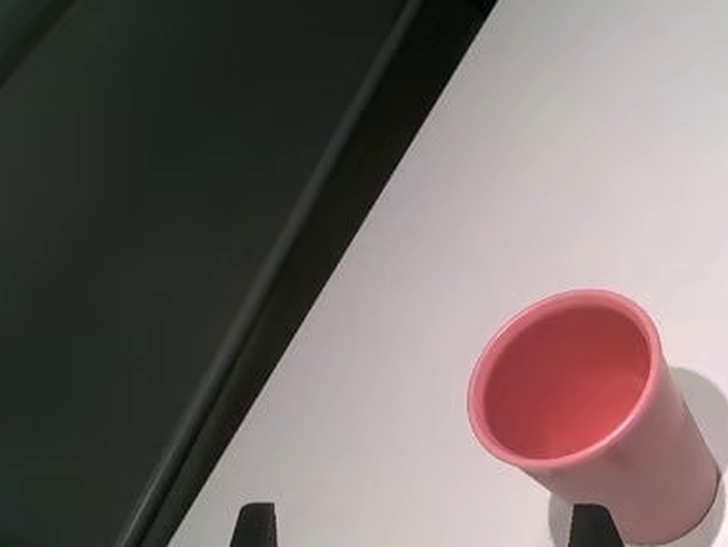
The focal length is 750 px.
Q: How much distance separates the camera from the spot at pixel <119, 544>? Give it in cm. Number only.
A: 70.0
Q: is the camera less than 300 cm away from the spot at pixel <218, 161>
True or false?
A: true
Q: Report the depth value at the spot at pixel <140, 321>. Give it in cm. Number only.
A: 92.2
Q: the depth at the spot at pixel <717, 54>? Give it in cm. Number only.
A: 42.3
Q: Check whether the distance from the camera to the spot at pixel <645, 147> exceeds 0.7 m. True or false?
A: false
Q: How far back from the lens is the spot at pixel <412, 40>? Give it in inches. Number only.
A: 44.5
